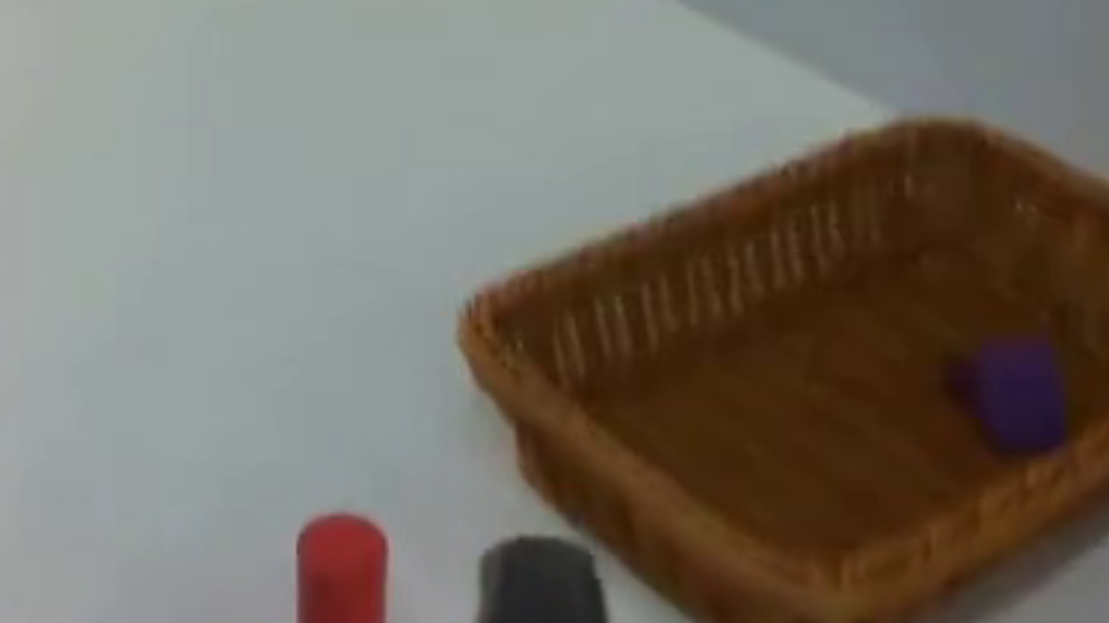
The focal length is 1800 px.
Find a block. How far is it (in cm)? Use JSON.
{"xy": [1006, 390], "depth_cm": 71.0}
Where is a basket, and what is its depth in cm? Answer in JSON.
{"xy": [627, 473], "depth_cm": 60.7}
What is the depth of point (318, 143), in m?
0.90
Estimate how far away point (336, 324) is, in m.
0.77
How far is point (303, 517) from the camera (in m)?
0.67
